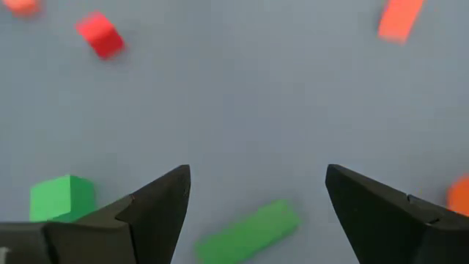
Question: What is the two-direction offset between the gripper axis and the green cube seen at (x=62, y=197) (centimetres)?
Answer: left: 13.6 centimetres, down: 4.8 centimetres

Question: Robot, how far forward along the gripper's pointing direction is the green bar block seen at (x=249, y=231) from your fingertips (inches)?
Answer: 1.5 inches

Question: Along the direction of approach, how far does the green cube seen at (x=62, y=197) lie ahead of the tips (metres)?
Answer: 0.047 metres

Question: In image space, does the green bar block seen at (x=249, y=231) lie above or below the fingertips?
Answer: below

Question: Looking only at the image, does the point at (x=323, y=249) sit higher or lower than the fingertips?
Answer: lower

